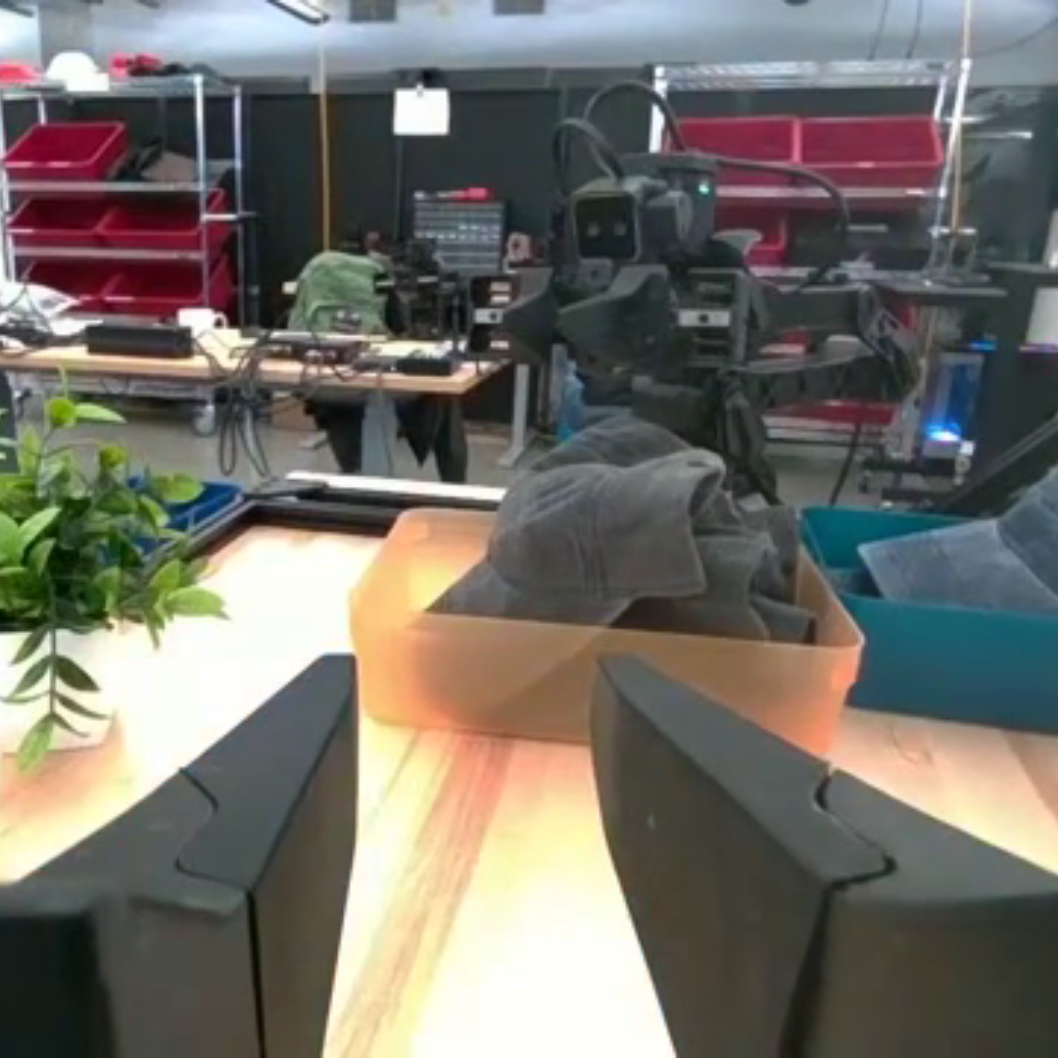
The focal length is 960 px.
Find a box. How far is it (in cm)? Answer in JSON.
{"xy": [474, 674], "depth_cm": 48.5}
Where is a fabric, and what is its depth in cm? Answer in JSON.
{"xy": [630, 548], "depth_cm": 45.7}
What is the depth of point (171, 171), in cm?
465.6
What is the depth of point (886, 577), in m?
0.546
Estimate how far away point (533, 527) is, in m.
0.487
